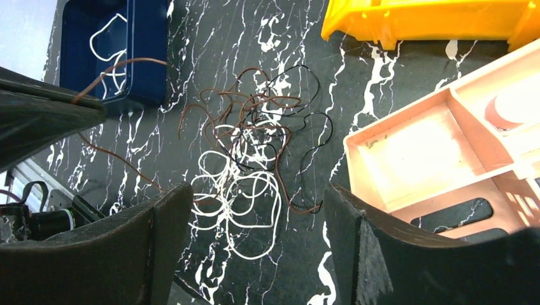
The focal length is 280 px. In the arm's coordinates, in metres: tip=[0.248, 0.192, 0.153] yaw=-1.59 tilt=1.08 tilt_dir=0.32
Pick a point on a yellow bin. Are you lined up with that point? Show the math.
Yellow bin: pixel (387, 21)
Where the gripper would land if it went straight down: (335, 186)
Offset right in the image ≈ 0.062 m
Offset up in the image ≈ 0.118 m
Image right, in the arm's axes = (cos(yaw), sin(yaw)) = (cos(-1.59), sin(-1.59)) = (-0.019, -1.000)
Image up, in the arm's axes = (-sin(yaw), cos(yaw)) = (1.000, -0.019)
Move = offset right × image right + offset up × image up = 0.062 × (-0.019, -1.000) + 0.118 × (1.000, -0.019) = (0.117, -0.064) m
New position = tip + move = (0.248, 0.192) + (0.117, -0.064) = (0.365, 0.128) m
Distance to move = √(0.117² + (-0.064)²) = 0.133 m
Lined up (within 0.02 m)? 0.133 ≥ 0.02, so no
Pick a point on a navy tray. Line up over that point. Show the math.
Navy tray: pixel (137, 35)
Where the gripper would land if it went straight down: (335, 186)
Offset right in the image ≈ -0.242 m
Offset up in the image ≈ 0.201 m
Image right, in the arm's axes = (cos(yaw), sin(yaw)) = (cos(-1.59), sin(-1.59)) = (-0.019, -1.000)
Image up, in the arm's axes = (-sin(yaw), cos(yaw)) = (1.000, -0.019)
Move = offset right × image right + offset up × image up = -0.242 × (-0.019, -1.000) + 0.201 × (1.000, -0.019) = (0.206, 0.238) m
New position = tip + move = (0.248, 0.192) + (0.206, 0.238) = (0.454, 0.430) m
Distance to move = √(0.206² + 0.238²) = 0.315 m
Lined up to begin with (within 0.02 m)? 0.315 ≥ 0.02, so no
